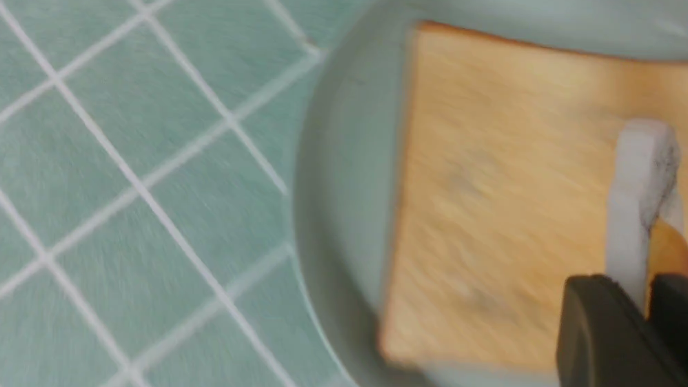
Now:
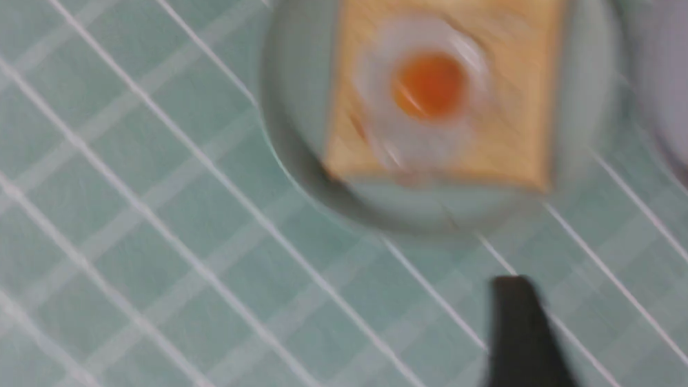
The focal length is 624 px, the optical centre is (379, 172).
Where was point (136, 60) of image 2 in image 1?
[136, 142]
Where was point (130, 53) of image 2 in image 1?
[129, 131]
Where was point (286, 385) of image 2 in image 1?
out of view
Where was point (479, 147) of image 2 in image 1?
hidden
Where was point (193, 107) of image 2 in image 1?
[210, 215]
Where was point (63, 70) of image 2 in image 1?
[33, 150]
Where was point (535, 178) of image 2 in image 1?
hidden
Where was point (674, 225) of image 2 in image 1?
out of view
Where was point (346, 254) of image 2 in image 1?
out of view
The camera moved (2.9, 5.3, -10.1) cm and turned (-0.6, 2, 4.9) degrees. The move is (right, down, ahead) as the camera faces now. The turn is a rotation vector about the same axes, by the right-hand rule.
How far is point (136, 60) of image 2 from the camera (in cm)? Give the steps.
In image 1: (136, 142)
Lens distortion: small
Without the rotation = (136, 142) rotated by (0.6, -2, -4.9) degrees = (108, 157)
Shift in y = 157 - 60 = 97 px
Pixels from centre = 157 - 172 = -15 px
Depth = (focal length * move down - pixels from centre * move ahead) / shift = (624 * 5.3 - (-15) * (-10.1)) / 97 = (3307.2 - 151.5) / 97 = 3155.7 / 97 = 32.5 cm
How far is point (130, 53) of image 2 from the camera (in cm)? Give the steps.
In image 1: (129, 131)
Lens distortion: small
Without the rotation = (129, 131) rotated by (0.6, -2, -4.9) degrees = (100, 147)
Shift in y = 147 - 53 = 94 px
Pixels from centre = 147 - 172 = -25 px
Depth = (focal length * move down - pixels from centre * move ahead) / shift = (624 * 5.3 - (-25) * (-10.1)) / 94 = (3307.2 - 252.5) / 94 = 3054.7 / 94 = 32.5 cm
